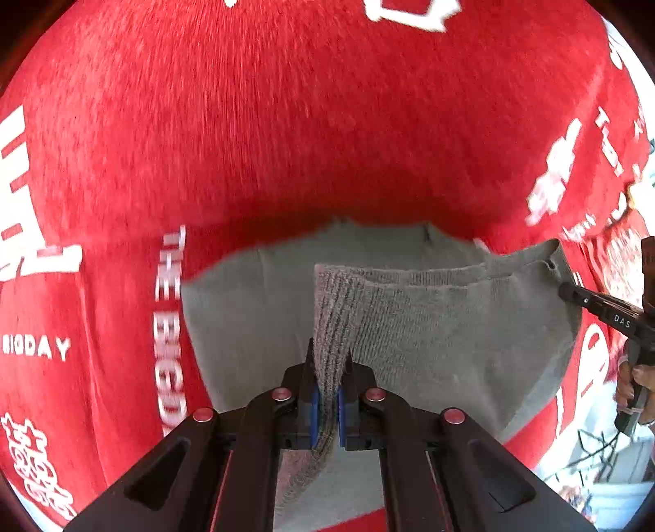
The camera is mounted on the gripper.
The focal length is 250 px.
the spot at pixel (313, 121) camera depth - 0.185 m
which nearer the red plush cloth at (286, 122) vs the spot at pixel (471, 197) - The red plush cloth at (286, 122)
